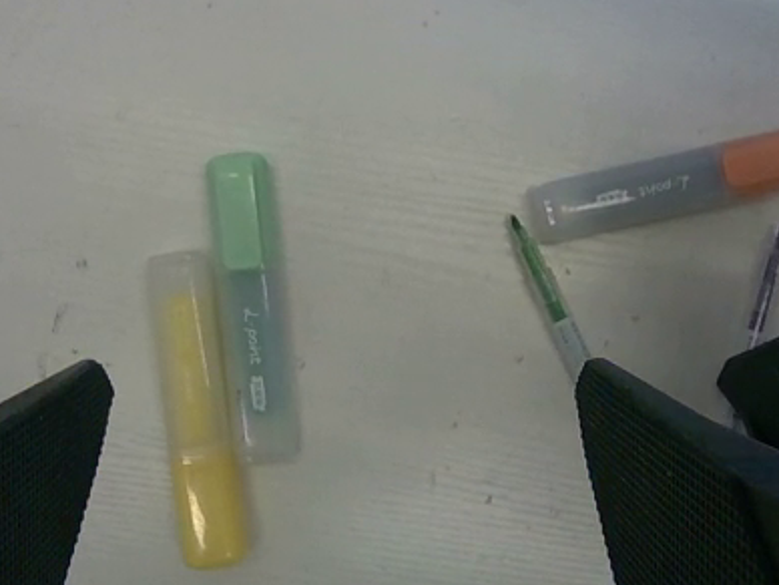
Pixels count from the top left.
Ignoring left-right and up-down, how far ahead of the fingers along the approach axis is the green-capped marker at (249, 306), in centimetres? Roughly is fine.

11

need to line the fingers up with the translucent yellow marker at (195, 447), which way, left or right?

left

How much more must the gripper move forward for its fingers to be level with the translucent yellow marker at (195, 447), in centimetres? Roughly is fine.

7

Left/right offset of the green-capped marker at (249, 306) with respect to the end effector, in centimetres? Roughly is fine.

left by 4

